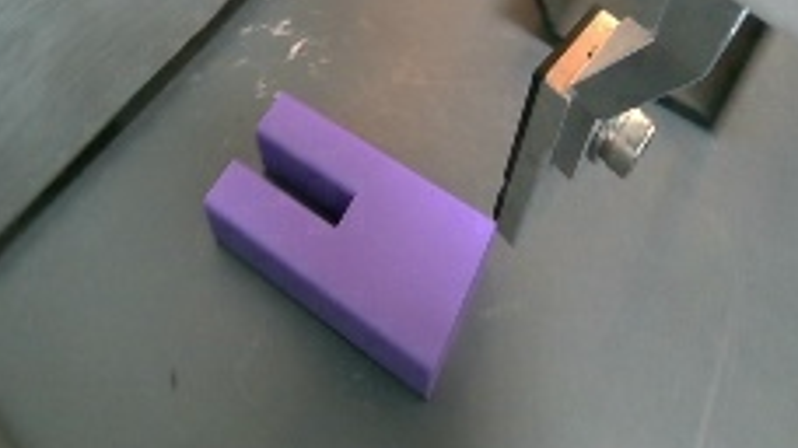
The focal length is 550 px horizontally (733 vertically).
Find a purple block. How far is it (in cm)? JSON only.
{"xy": [386, 257], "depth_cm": 19.8}
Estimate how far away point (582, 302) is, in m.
0.208
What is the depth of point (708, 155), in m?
0.239
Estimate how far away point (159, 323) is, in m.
0.211
